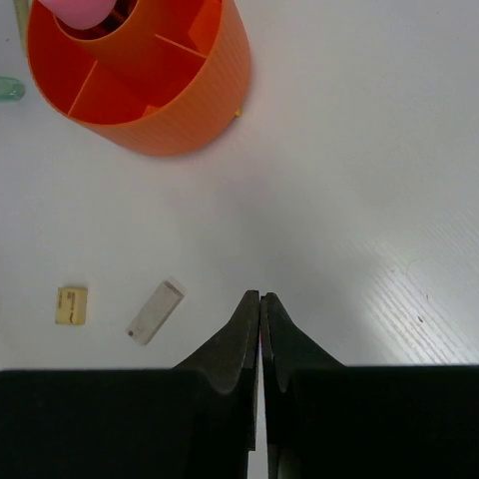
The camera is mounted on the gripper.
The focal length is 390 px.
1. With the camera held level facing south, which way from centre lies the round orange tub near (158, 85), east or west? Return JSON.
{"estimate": "east"}
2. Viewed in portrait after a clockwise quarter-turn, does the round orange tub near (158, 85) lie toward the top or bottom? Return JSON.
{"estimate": "top"}
